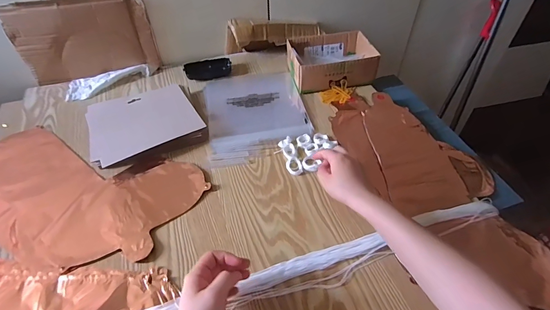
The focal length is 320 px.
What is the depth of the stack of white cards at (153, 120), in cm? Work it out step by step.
Edge pixels: (89, 156), (197, 112)
Actual size ≈ 23.1 cm
Apparent size = √((197 - 89)² + (156 - 112)²) = 117 px
Distance = focal length · actual size / apparent size = 320 · 23.1 / 117 = 63.2 cm
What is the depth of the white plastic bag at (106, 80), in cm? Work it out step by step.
Edge pixels: (66, 93), (151, 72)
Actual size ≈ 20.2 cm
Apparent size = √((151 - 66)² + (93 - 72)²) = 88 px
Distance = focal length · actual size / apparent size = 320 · 20.2 / 88 = 73.5 cm
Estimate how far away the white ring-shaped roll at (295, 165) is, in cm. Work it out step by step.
Edge pixels: (294, 157), (294, 175)
Actual size ≈ 3.2 cm
Apparent size = 175 - 157 = 18 px
Distance = focal length · actual size / apparent size = 320 · 3.2 / 18 = 56.9 cm
